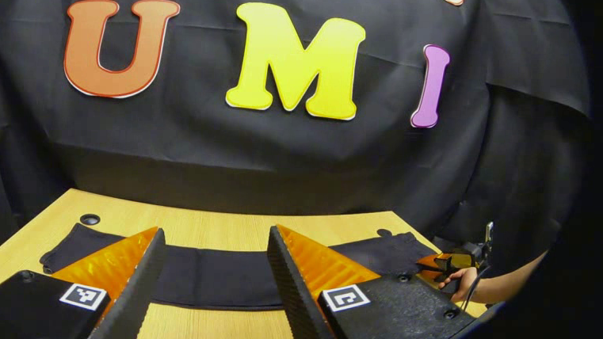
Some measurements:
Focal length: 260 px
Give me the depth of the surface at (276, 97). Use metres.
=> Approximately 0.615 metres.
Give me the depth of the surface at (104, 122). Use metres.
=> Approximately 0.469 metres.
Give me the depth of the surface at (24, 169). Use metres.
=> Approximately 0.413 metres.
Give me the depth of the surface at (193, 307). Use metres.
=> Approximately 0.349 metres.
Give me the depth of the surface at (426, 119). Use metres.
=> Approximately 0.834 metres.
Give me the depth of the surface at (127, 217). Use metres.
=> Approximately 0.534 metres.
